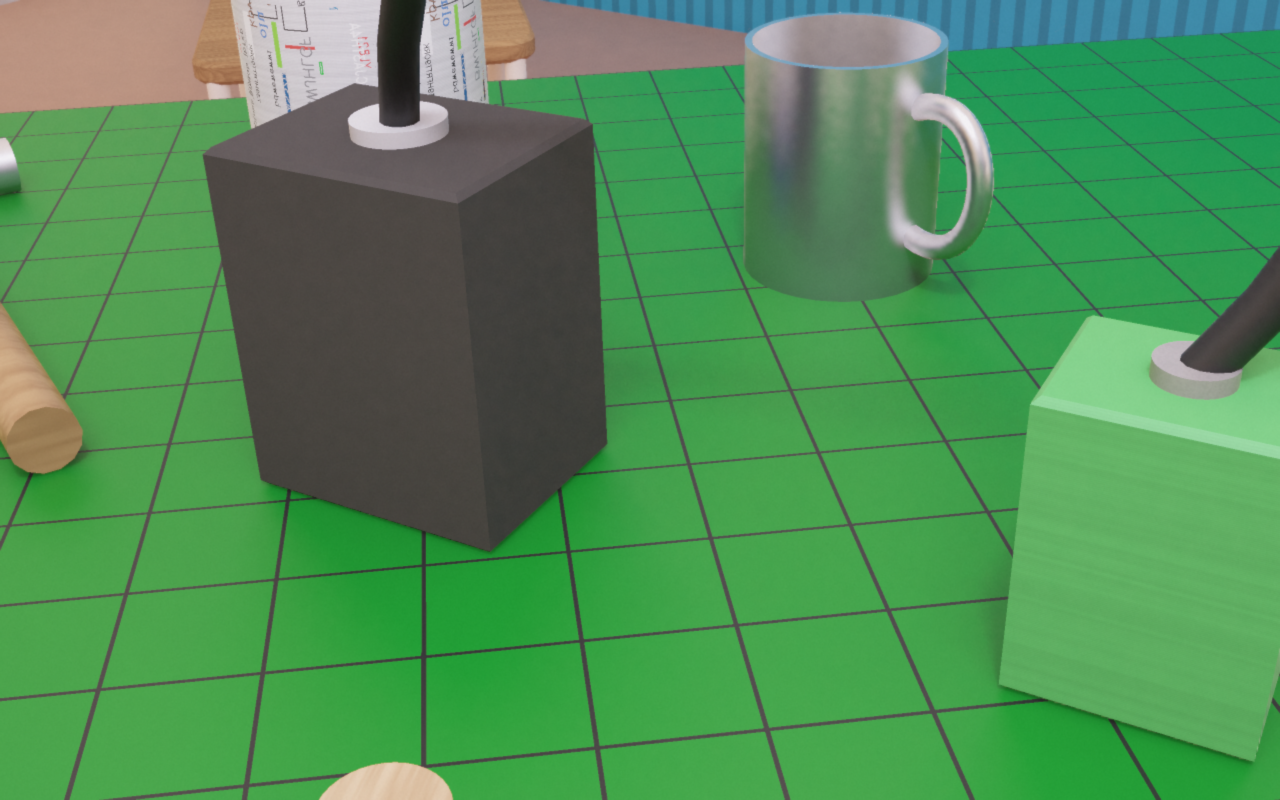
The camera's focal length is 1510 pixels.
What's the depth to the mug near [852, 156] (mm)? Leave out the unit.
587
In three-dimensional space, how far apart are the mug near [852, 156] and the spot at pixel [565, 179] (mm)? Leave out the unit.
170
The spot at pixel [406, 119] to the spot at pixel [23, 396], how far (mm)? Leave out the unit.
177
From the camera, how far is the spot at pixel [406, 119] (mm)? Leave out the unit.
443
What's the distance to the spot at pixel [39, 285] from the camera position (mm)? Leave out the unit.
655
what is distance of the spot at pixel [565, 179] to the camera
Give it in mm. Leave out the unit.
457
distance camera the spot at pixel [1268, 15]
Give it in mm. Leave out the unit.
2899
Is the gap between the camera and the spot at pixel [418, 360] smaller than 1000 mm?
Yes
